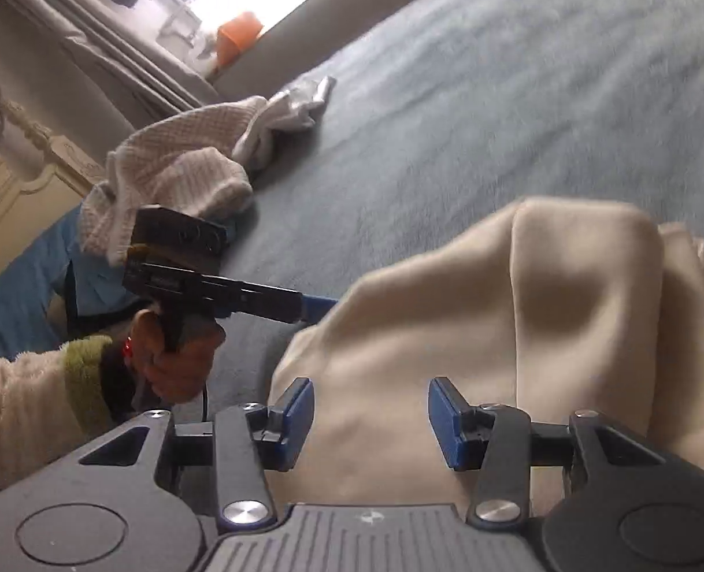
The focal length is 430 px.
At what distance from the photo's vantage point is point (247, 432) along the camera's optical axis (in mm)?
85

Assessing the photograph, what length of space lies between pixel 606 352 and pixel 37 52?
222.5 centimetres

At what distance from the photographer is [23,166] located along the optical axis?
129.1cm

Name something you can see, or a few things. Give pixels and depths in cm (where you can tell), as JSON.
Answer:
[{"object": "sleeve", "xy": [1, 409]}, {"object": "beige garment", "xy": [492, 351], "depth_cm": 17.1}]

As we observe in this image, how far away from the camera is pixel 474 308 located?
18.4 centimetres

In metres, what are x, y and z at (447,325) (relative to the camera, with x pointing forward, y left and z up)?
(0.191, -0.043, -0.018)

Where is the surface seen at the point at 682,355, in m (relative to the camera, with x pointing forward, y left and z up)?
(0.125, -0.123, -0.026)

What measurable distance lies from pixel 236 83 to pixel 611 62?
1.760 m

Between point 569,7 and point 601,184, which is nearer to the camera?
point 601,184

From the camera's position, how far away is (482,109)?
1.179 ft

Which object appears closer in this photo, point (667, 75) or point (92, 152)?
point (667, 75)

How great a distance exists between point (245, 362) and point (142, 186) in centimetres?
45.8

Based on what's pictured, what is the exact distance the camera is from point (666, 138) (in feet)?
0.670

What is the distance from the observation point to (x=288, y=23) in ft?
4.837

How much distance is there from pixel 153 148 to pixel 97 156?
1136 mm

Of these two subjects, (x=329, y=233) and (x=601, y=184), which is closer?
(x=601, y=184)

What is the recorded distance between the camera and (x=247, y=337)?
411 millimetres

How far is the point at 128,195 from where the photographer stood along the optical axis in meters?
0.644
